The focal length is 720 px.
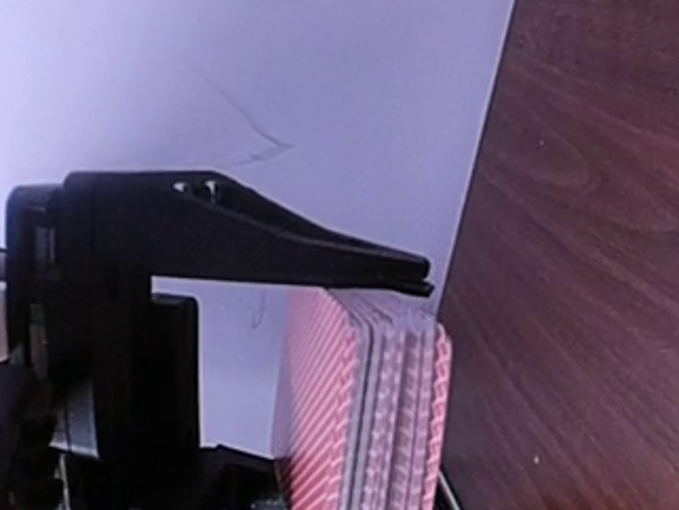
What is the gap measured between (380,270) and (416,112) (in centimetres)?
43.0

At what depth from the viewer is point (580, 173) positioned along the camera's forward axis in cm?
39.8

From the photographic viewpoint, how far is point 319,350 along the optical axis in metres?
0.161

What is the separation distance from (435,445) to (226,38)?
47.4 cm

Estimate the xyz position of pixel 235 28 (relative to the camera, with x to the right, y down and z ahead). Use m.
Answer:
(-0.085, -0.176, 0.541)

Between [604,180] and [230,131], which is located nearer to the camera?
[604,180]

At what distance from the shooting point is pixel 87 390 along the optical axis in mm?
165

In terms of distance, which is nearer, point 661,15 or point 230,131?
point 661,15

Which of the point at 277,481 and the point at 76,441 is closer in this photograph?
the point at 76,441

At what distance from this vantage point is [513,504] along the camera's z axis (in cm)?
43.7

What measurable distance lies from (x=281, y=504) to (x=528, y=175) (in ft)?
1.058

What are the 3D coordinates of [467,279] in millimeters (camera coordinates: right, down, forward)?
(98, 19, 547)

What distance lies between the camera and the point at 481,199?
0.533 m

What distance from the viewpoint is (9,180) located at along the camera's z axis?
22.24 inches

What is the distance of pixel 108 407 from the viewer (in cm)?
17.0

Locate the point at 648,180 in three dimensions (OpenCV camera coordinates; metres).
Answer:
(0.154, -0.038, 0.334)

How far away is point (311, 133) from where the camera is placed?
0.582 metres

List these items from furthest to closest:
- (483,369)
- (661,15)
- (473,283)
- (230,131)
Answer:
(230,131) → (473,283) → (483,369) → (661,15)

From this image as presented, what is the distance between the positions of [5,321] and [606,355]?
29.5 centimetres

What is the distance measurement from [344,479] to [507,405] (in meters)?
0.348

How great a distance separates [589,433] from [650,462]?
0.055m

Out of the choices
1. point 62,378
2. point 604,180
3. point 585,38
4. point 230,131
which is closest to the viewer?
point 62,378

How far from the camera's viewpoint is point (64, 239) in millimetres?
162
